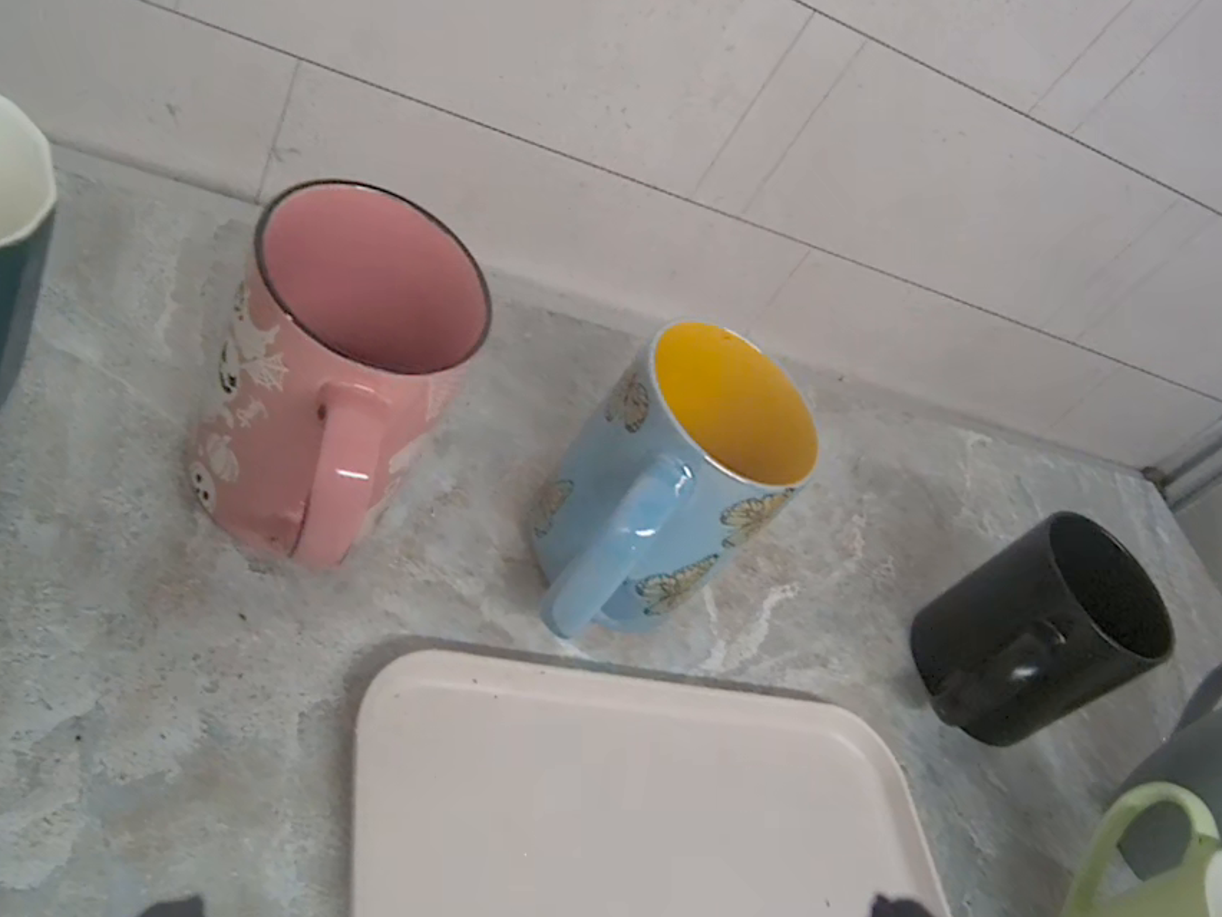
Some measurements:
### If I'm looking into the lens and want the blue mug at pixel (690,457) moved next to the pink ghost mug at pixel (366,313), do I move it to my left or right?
right

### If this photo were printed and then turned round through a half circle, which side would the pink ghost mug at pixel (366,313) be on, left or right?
right

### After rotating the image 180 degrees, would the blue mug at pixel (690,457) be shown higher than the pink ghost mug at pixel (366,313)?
yes

